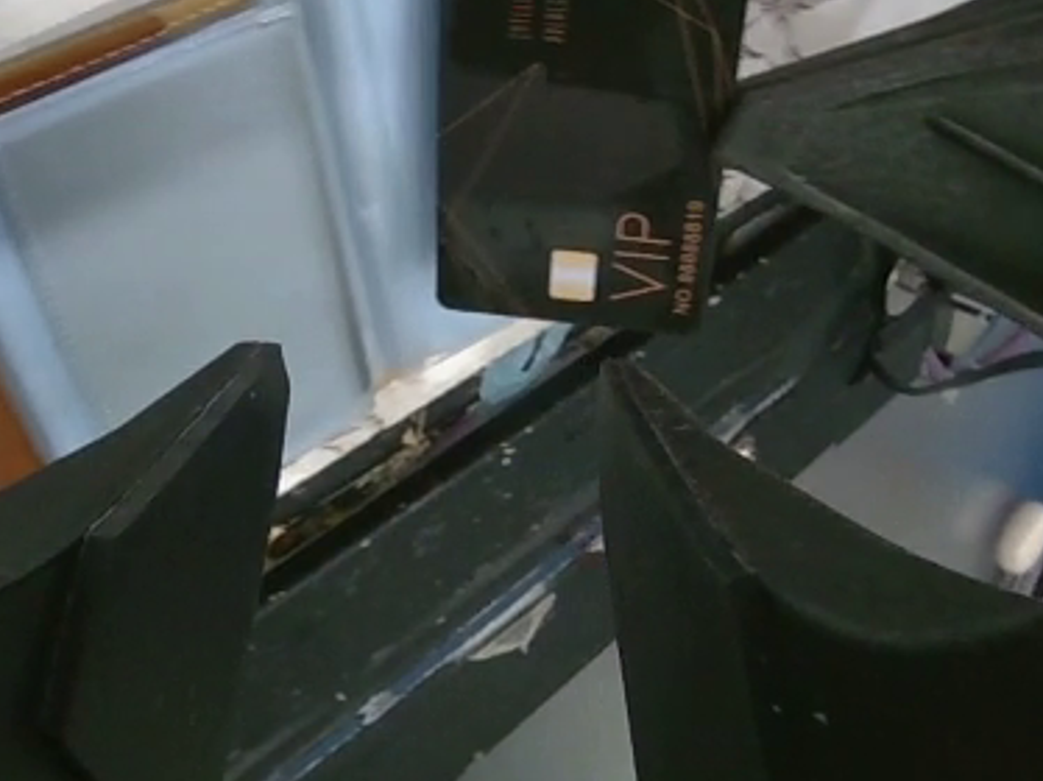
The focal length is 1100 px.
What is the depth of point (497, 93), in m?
0.200
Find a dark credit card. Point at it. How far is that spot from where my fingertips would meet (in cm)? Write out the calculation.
Where the fingertips would meet: pixel (429, 385), depth ≈ 14.9 cm
Dark credit card: pixel (587, 96), depth ≈ 19.7 cm
Ahead = object depth - fingertip depth = 19.7 - 14.9 = 4.8 cm
Right of the fingertips ≈ 2.6 cm
Down from the fingertips ≈ -4.6 cm
Straight-line distance = √(ahead² + right² + down²) = √(4.8² + 2.6² + (-4.6)²) = 7.1 cm
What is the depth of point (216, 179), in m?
0.187
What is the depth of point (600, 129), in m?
0.199
